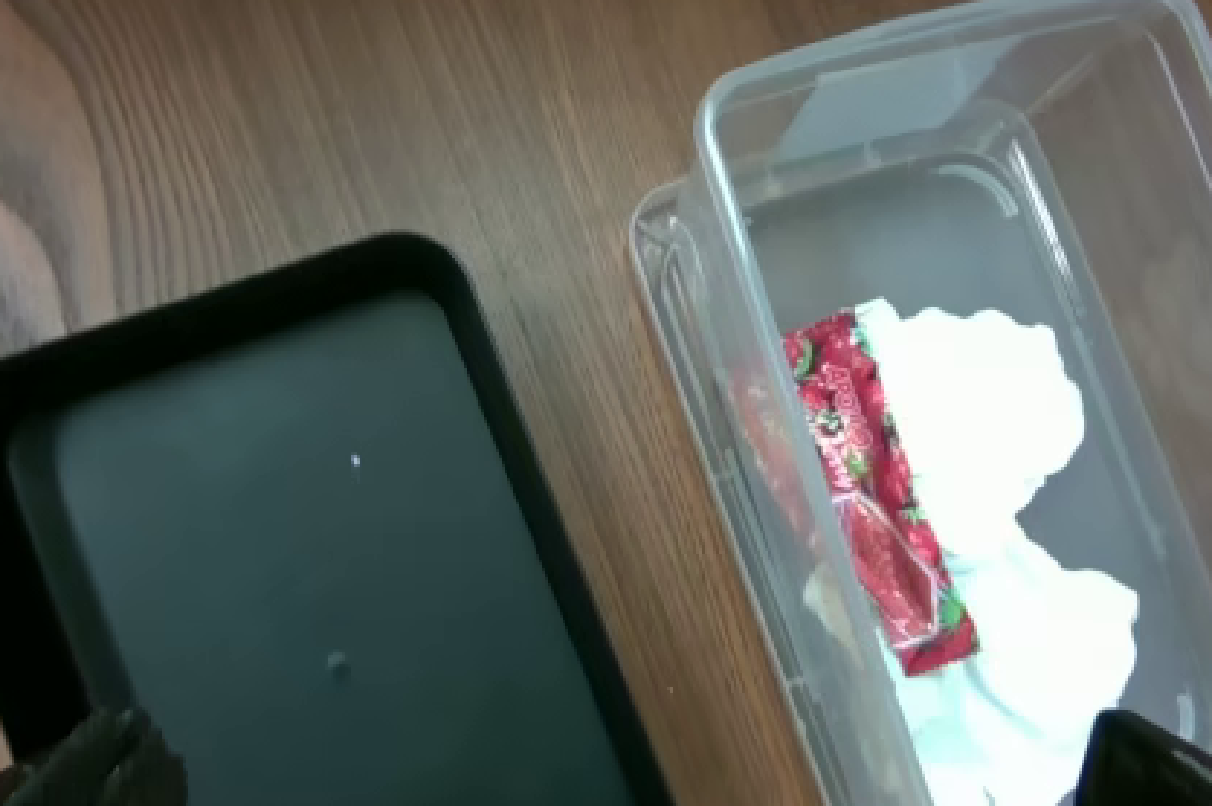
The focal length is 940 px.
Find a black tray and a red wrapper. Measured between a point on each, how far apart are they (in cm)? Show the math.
Black tray: at (245, 514), depth ≈ 34.8 cm
Red wrapper: at (897, 555), depth ≈ 34.5 cm
Gap across the image ≈ 24.1 cm
Depth gap = 34.8 - 34.5 = 0.3 cm
Straight-line distance = √(gap across the image² + depth gap²) = √(24.1² + 0.3²) = 24.1 cm
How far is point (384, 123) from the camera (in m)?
0.376
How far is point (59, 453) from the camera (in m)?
0.341
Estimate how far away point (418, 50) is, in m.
0.382
